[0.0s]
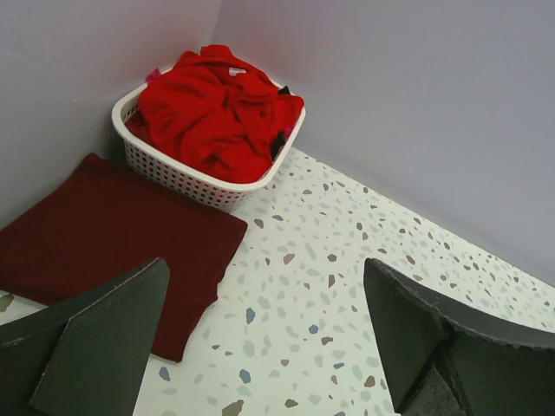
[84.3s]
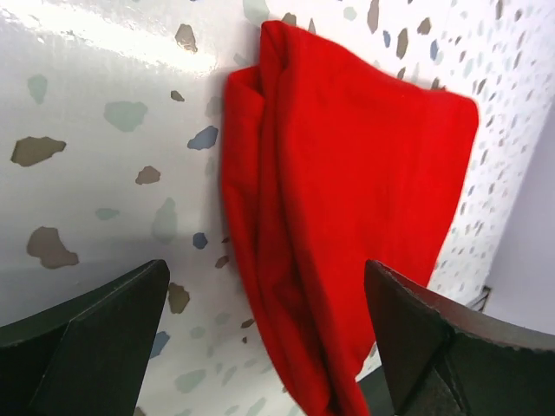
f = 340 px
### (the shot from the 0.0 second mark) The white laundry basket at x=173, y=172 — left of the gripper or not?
yes

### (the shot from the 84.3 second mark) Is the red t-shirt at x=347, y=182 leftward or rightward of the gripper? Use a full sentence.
Measured against the claw, the red t-shirt at x=347, y=182 lies right.

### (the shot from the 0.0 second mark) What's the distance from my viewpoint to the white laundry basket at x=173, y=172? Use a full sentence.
The white laundry basket at x=173, y=172 lies at roughly 44.5 cm from the camera.

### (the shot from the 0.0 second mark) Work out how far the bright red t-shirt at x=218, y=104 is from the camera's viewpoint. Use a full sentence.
The range from the camera to the bright red t-shirt at x=218, y=104 is 48.1 cm.

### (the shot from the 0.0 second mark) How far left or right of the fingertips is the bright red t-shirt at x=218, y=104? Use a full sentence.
The TCP must translate sideways to align with the bright red t-shirt at x=218, y=104, by 8.2 cm to the left.

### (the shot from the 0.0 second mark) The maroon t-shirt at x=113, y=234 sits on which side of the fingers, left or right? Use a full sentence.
Relative to the gripper, the maroon t-shirt at x=113, y=234 is on the left.

